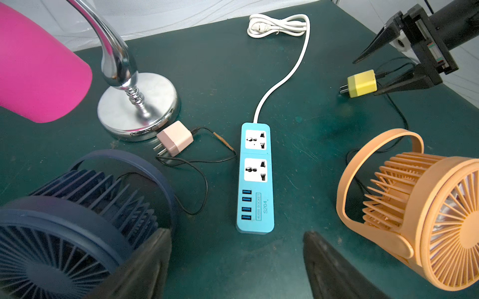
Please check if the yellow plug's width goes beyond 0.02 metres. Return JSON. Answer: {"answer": true}
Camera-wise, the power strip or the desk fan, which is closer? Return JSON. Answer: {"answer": "desk fan"}
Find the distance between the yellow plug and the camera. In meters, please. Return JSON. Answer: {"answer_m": 0.315}
